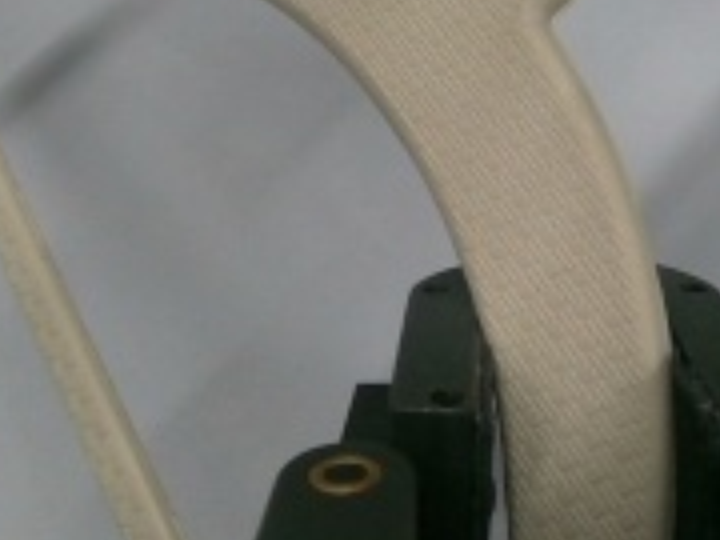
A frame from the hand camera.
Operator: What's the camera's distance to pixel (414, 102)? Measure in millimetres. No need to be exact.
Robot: 80
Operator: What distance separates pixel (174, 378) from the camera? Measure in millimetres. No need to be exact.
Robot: 135
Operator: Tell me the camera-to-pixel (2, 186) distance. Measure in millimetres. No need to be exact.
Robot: 149
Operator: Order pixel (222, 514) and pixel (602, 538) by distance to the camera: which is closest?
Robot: pixel (602, 538)
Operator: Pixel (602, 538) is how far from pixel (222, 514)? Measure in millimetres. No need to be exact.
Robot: 65
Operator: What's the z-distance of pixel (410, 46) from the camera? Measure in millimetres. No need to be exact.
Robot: 81
